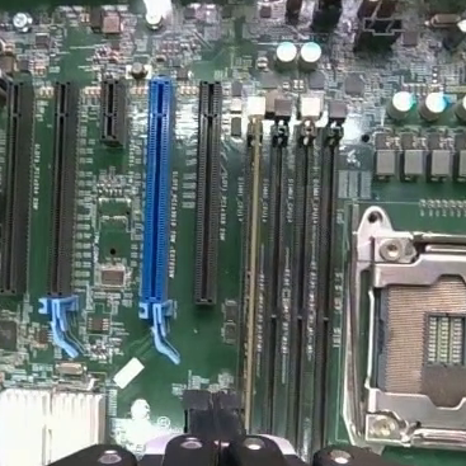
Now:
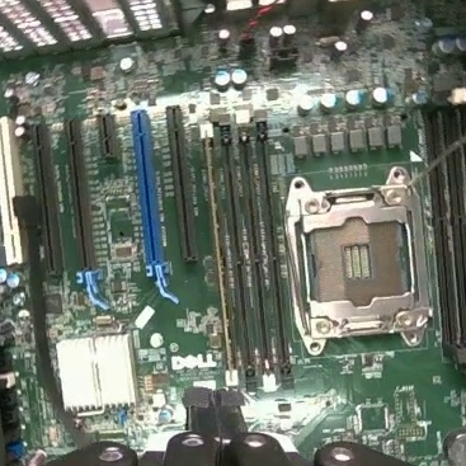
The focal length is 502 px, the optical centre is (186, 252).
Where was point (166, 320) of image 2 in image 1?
[159, 383]
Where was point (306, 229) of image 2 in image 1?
[378, 282]
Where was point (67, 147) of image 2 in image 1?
[55, 121]
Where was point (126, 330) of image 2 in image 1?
[99, 388]
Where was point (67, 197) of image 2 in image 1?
[46, 190]
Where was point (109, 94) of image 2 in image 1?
[125, 56]
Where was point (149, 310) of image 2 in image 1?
[136, 364]
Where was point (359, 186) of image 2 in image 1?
[463, 231]
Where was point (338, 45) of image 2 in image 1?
[462, 24]
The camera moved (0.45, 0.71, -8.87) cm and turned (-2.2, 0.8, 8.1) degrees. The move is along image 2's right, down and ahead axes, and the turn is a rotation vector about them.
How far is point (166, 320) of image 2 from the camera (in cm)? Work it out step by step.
Match in image 1: (159, 383)
Lens distortion: small
Without the rotation = (159, 383) rotated by (2.2, -0.8, -8.1) degrees = (169, 366)
Disparity in y = 366 − 320 = 46 px
Pixels from centre = 366 − 252 = 114 px
Depth = (focal length × move down − pixels from centre × move ahead) / disparity = (502 × 0.71 − 114 × (-8.87)) / 46 = (356.42 − (-1011.18)) / 46 = 1367.6 / 46 = 29.7 cm
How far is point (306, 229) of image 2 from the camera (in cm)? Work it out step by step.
Match in image 1: (378, 282)
Lens distortion: small
Without the rotation = (378, 282) rotated by (2.2, -0.8, -8.1) degrees = (371, 236)
Disparity in x = 371 − 306 = 65 px
Pixels from centre = 371 − 186 = 185 px
Depth = (focal length × move right − pixels from centre × move ahead) / disparity = (502 × 0.45 − 185 × (-8.87)) / 65 = (225.9 − (-1640.95)) / 65 = 1866.85 / 65 = 28.7 cm
